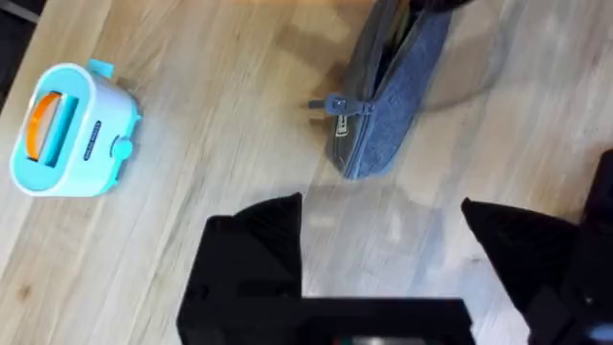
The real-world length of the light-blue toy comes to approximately 15 centimeters.
